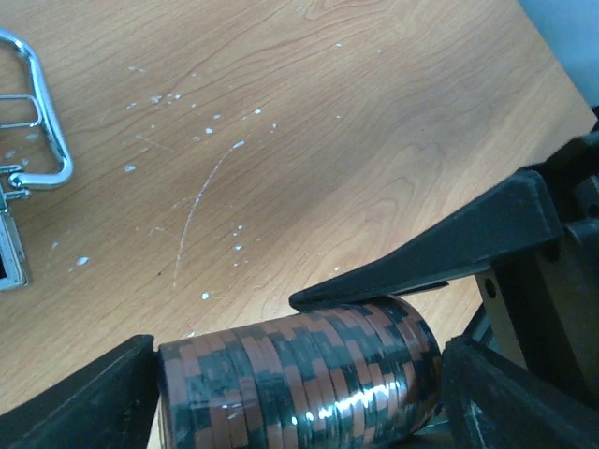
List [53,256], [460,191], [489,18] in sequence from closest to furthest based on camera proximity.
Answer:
1. [53,256]
2. [460,191]
3. [489,18]

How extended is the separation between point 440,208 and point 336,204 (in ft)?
0.382

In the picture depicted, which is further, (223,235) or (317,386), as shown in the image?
(223,235)

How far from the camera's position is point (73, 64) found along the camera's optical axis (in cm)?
24.7

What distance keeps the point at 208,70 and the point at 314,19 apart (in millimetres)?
123

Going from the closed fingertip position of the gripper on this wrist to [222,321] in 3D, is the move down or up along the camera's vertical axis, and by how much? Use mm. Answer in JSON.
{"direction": "down", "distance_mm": 32}

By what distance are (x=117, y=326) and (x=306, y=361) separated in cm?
18.6

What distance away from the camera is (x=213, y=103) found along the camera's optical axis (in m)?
0.283

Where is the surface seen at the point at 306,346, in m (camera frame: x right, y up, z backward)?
(0.002, -0.029, -0.088)

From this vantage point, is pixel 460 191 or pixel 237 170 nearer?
pixel 237 170

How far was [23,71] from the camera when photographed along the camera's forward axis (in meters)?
0.233

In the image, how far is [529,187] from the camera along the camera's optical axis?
0.303 feet

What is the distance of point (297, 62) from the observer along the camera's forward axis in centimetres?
32.1

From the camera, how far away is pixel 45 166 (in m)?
0.229

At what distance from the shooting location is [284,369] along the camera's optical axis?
82 mm

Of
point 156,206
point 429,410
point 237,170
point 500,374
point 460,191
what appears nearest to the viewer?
point 500,374

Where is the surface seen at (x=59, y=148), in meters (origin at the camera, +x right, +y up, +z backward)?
(-0.148, 0.048, -0.226)

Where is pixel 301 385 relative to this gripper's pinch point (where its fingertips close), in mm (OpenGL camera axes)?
(0, -1, 14)

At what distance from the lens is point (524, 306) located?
12.5 centimetres

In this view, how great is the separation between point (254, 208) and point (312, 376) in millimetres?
205

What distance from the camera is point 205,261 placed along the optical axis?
0.843 ft

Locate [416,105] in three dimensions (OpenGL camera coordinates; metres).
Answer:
(0.122, 0.122, -0.370)

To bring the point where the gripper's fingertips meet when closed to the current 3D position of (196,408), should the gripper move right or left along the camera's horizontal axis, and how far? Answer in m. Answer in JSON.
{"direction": "left", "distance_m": 0.021}

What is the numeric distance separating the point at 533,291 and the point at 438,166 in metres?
0.266

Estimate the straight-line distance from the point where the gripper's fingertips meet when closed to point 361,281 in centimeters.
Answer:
2.8

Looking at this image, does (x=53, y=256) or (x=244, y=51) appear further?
(x=244, y=51)

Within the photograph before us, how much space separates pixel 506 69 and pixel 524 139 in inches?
3.58
